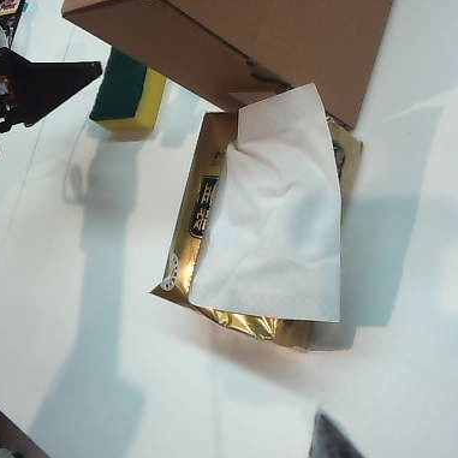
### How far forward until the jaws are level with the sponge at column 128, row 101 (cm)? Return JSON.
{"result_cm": 41.9}

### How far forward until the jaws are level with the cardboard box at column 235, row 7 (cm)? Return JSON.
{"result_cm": 22.1}

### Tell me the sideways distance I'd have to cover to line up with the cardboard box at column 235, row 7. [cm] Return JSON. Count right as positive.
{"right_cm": 2.8}

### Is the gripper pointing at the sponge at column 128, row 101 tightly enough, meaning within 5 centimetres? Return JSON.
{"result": false}

